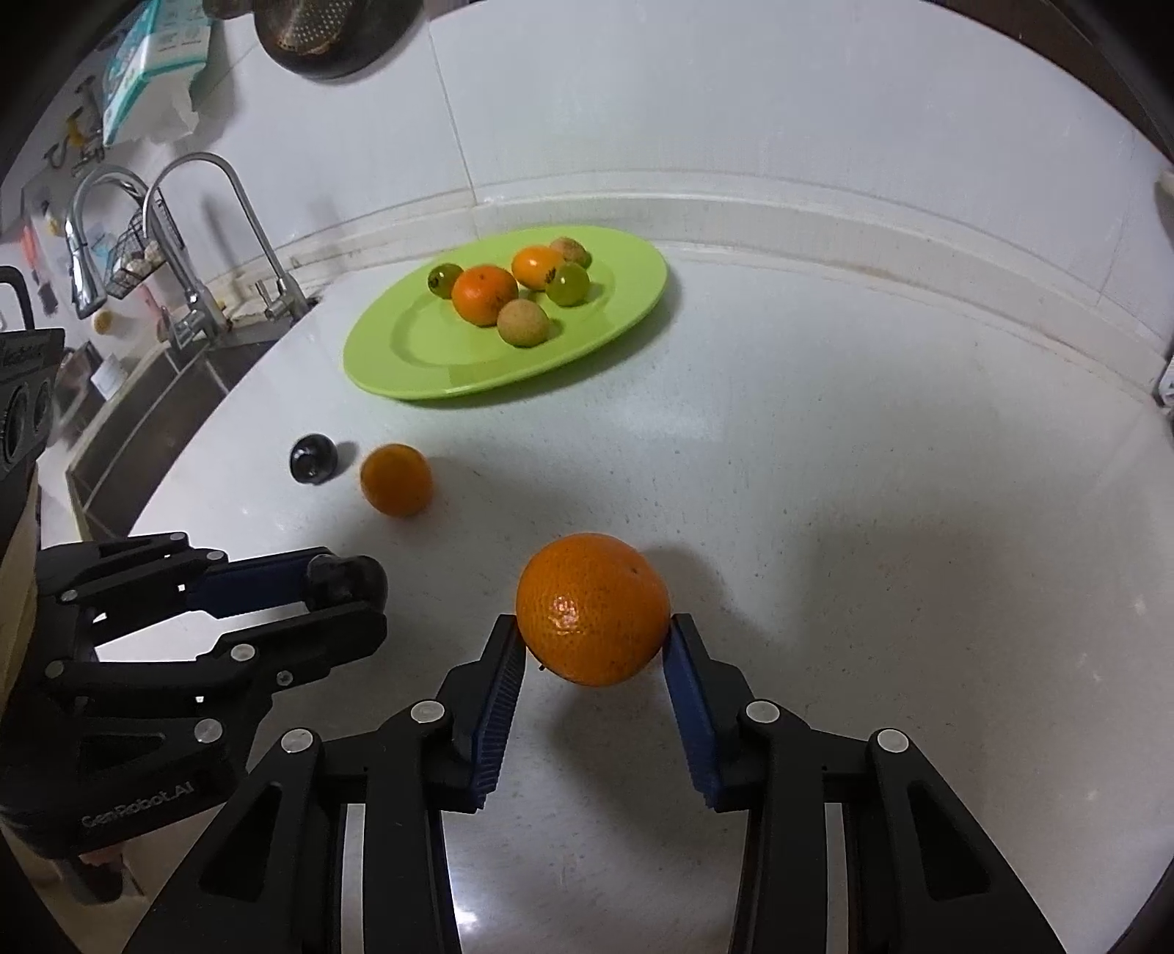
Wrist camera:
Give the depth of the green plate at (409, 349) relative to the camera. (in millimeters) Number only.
266
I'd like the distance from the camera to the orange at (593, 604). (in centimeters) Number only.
10.1
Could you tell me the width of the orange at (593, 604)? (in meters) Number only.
0.039
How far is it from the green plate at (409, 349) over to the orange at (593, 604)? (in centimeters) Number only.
23.8
